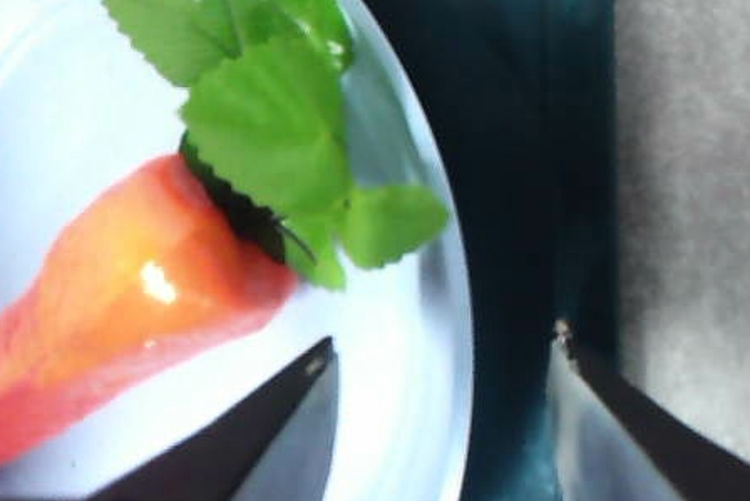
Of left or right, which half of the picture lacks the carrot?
right

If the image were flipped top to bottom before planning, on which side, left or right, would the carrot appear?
left

